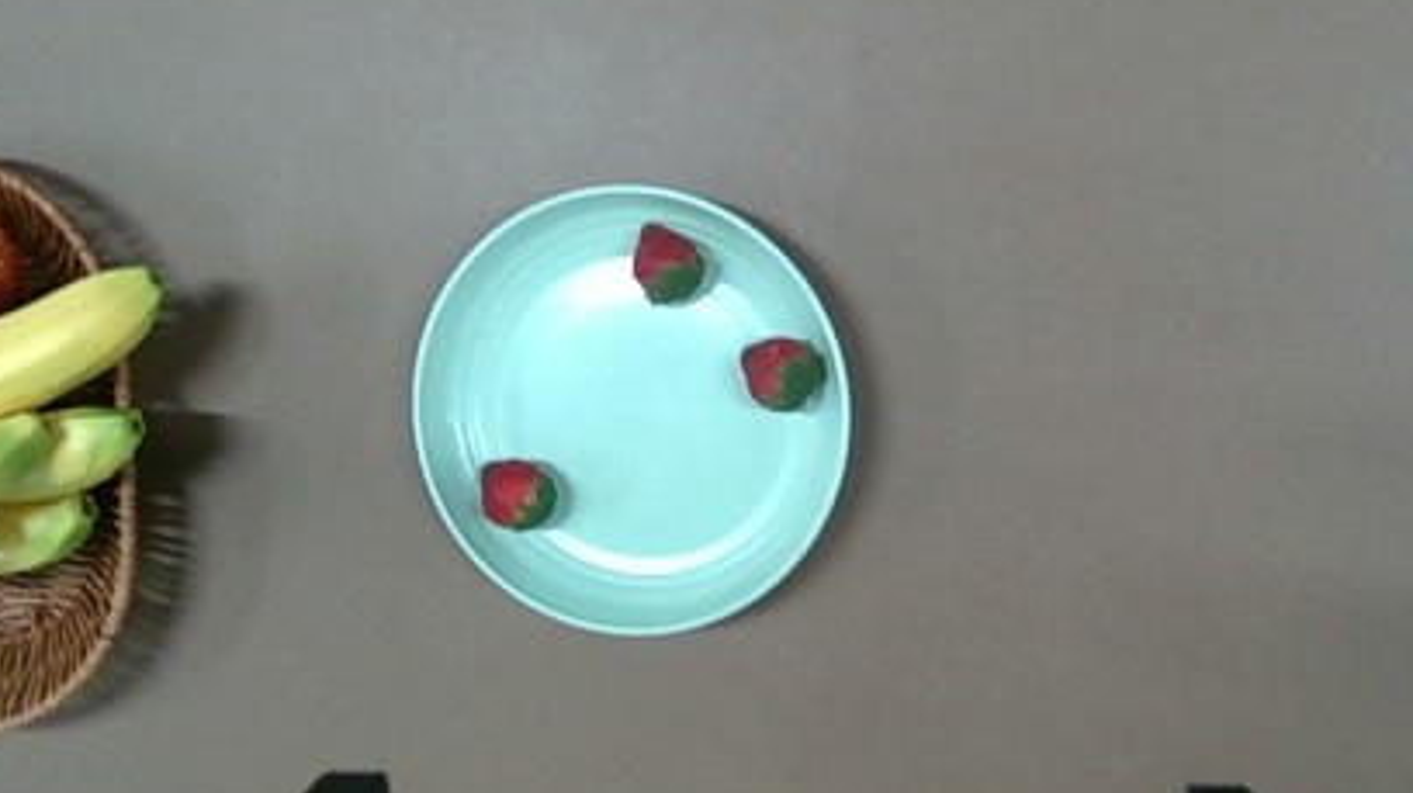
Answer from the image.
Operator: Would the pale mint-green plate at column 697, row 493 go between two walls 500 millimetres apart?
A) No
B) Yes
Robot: B) Yes
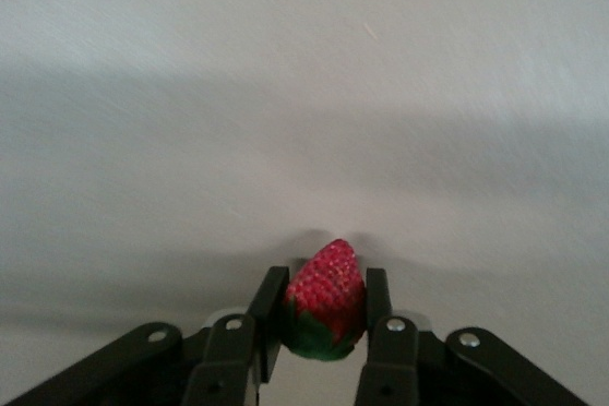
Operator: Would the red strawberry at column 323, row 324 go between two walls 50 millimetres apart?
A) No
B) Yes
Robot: B) Yes
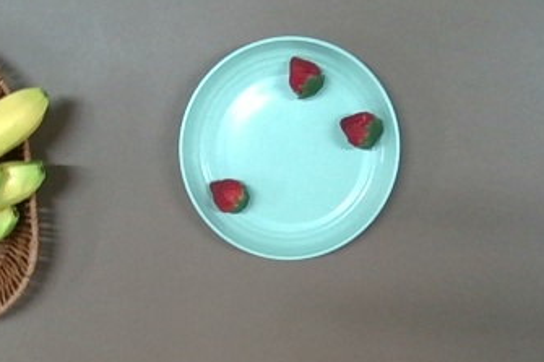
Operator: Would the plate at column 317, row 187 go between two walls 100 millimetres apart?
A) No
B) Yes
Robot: A) No
